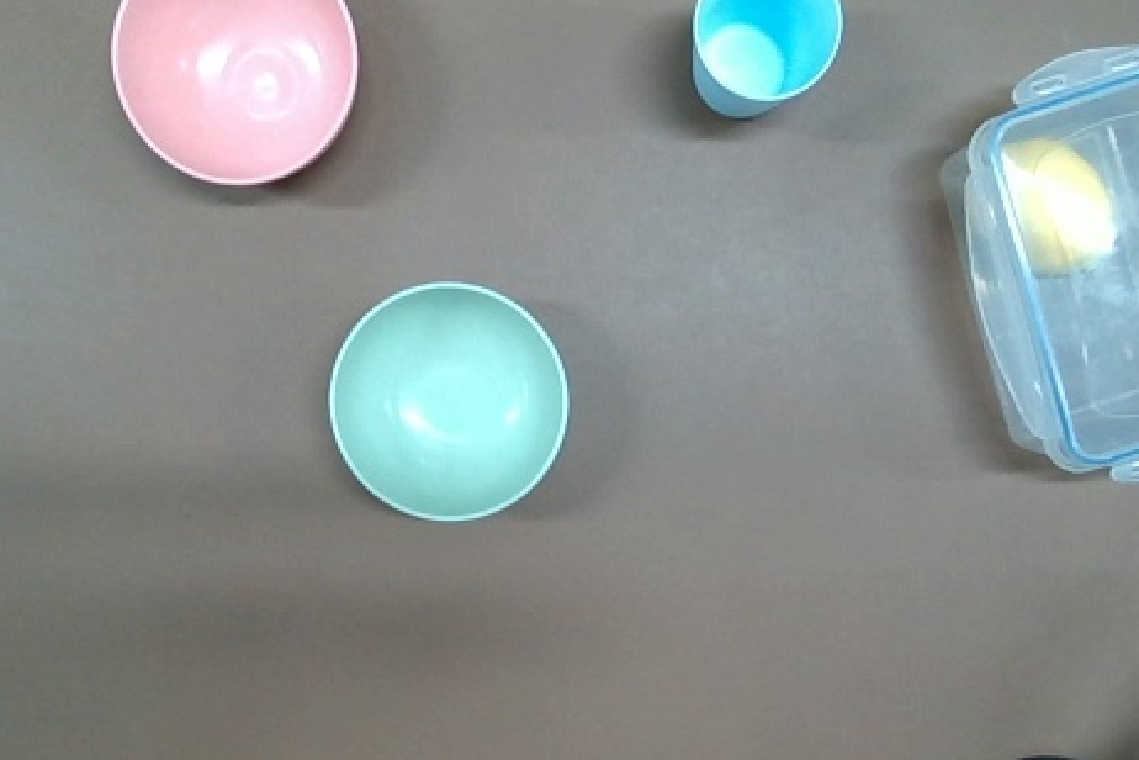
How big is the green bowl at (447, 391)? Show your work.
True size ≈ 13.5 cm
Edges: (449, 282), (449, 519)
Size in pixels = 519 - 282 = 237 px
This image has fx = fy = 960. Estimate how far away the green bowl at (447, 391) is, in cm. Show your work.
Depth = focal length · true size / size in pixels = 960 · 13.5 / 237 = 54.7 cm
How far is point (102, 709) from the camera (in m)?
0.613
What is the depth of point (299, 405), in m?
0.591
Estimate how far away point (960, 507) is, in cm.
59.8
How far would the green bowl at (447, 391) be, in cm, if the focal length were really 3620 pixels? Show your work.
Depth = focal length · true size / size in pixels = 3620 · 13.5 / 237 = 206.2 cm
